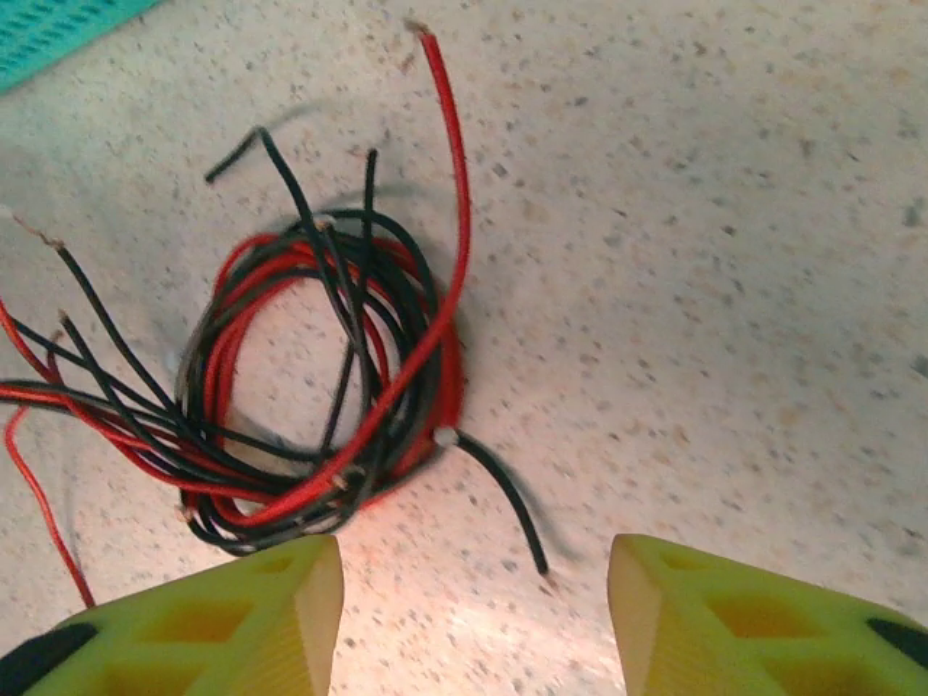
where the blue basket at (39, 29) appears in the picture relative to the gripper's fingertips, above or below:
Above
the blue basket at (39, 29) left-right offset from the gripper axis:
7 in left
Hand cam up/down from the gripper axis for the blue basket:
Up
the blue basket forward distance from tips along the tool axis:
8 in
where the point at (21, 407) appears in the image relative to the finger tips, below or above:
Above
